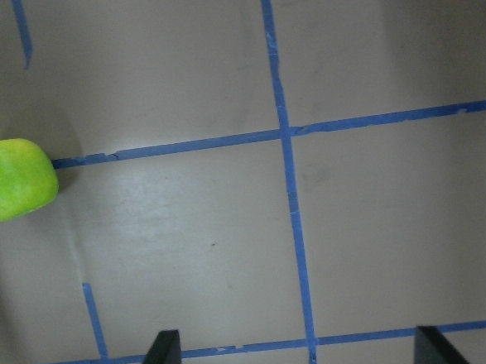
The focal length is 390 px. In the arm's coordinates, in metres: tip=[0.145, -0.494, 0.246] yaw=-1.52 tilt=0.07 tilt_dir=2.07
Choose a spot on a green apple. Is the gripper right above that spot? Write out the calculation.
Green apple: at (28, 177)
Where the gripper would land: (292, 219)
Gap right in the picture ≈ -0.243 m
Gap up in the picture ≈ 0.054 m
Picture right, in the arm's axes = (cos(yaw), sin(yaw)) = (cos(-1.52), sin(-1.52)) = (0.051, -0.999)
Picture up, in the arm's axes = (-sin(yaw), cos(yaw)) = (0.999, 0.051)
Move = gap right · picture right + gap up · picture up = -0.243 · (0.051, -0.999) + 0.054 · (0.999, 0.051) = (0.042, 0.246) m
Target = tip + move = (0.145, -0.494) + (0.042, 0.246) = (0.187, -0.248) m
Length of the move = √(0.042² + 0.246²) = 0.250 m
Lined up (within 0.02 m)? 0.250 ≥ 0.02, so no
